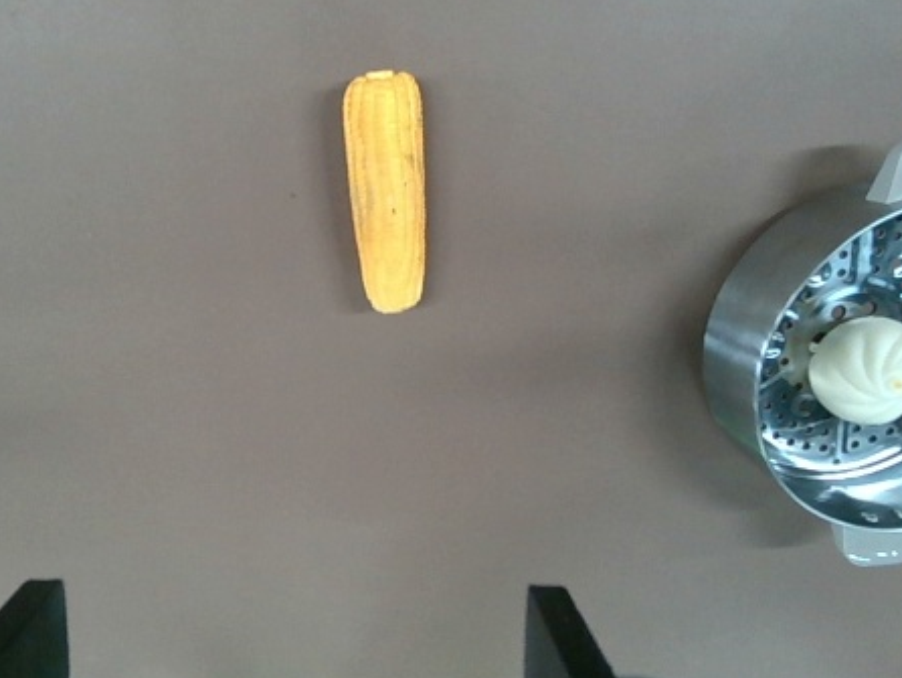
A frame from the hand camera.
Vertically, in the gripper's view, how far is the corn at pixel x=383, y=102 from the jaws' center line in millimetres? Roughly is fine. Reply in plain English.
Just 154 millimeters up.
Along the line the hand is pointing, how far ahead of the fingertips does the corn at pixel x=383, y=102 lie in millimetres? Roughly is fine. Reply in plain English.
333 millimeters from the fingertips.
Estimate how far the corn at pixel x=383, y=102 sits to the left or right of the gripper tips. Use millimetres. Roughly is fine. Reply in plain English.
I'd say 31 millimeters right.
